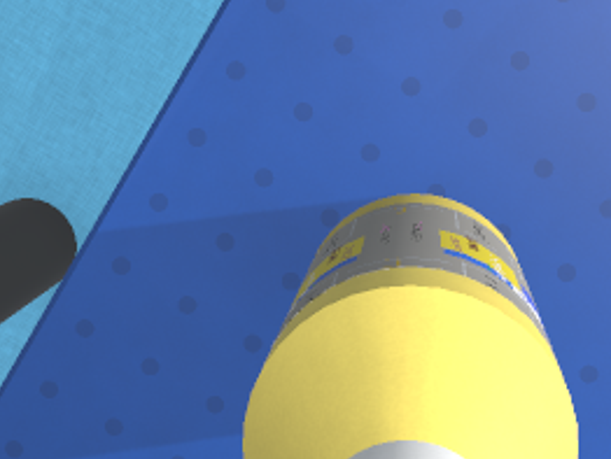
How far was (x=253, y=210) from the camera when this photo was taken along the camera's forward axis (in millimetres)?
289

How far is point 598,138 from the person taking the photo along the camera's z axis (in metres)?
0.273

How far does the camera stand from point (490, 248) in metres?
0.240

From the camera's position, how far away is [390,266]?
200mm

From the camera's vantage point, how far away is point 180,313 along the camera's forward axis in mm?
297

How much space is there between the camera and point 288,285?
0.957 ft

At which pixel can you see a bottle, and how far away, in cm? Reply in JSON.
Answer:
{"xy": [411, 420], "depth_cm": 16.4}

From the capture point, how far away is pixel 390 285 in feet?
0.612

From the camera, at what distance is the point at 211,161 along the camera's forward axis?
28.7cm
